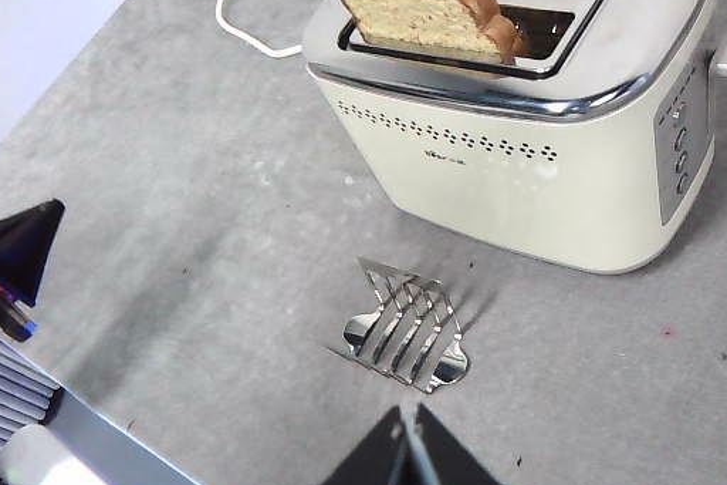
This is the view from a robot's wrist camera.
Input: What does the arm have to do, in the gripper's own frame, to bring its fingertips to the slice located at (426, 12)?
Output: 1.0cm right, 9.1cm up and 29.0cm forward.
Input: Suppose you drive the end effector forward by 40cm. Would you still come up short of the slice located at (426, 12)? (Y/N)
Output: N.
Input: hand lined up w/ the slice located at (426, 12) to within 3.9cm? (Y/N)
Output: N.
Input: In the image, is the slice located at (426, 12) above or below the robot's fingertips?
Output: Above.
